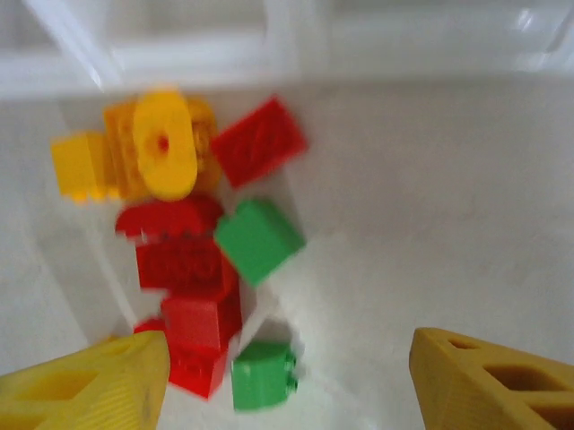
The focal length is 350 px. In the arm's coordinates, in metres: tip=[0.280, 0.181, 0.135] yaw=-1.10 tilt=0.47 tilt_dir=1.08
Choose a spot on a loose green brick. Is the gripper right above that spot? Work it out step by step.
Loose green brick: pixel (258, 241)
Where the gripper would land: (345, 257)
Offset right in the image ≈ -0.043 m
Offset up in the image ≈ 0.013 m
Image right, in the arm's axes = (cos(yaw), sin(yaw)) = (cos(-1.10), sin(-1.10)) = (0.454, -0.891)
Image up, in the arm's axes = (-sin(yaw), cos(yaw)) = (0.891, 0.454)
Move = offset right × image right + offset up × image up = -0.043 × (0.454, -0.891) + 0.013 × (0.891, 0.454) = (-0.008, 0.044) m
New position = tip + move = (0.280, 0.181) + (-0.008, 0.044) = (0.272, 0.225) m
Length of the move = √((-0.008)² + 0.044²) = 0.045 m
Lined up (within 0.02 m)? 0.045 ≥ 0.02, so no
